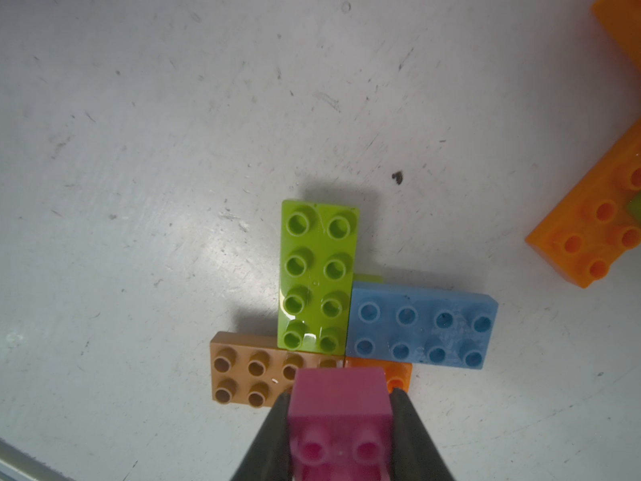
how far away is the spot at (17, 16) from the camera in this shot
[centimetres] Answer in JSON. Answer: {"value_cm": 10.6}
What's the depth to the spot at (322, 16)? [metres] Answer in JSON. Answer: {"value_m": 0.106}
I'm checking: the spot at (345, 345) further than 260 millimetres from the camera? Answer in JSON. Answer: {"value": false}
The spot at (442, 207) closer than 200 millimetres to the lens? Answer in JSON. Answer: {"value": true}
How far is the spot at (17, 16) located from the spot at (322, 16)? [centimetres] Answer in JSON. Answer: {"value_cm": 12.3}
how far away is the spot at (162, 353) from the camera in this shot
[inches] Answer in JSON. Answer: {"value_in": 5.7}
